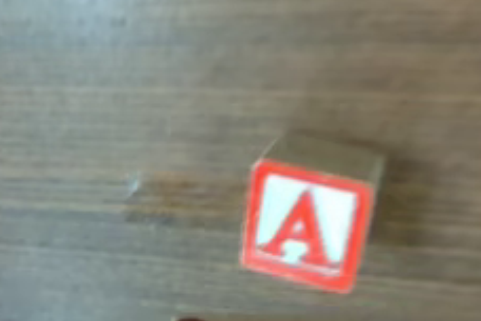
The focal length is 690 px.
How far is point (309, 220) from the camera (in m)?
0.169
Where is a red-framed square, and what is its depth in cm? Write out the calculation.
Position in the image: (260, 262)
Edges: (248, 213), (365, 241)
Apparent size = √((365 - 248)² + (241 - 213)²) = 120 px
Actual size ≈ 3.0 cm
Depth = focal length × actual size / apparent size = 690 × 3.0 / 120 = 17.2 cm
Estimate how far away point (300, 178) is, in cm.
16.8
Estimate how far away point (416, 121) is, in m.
0.186
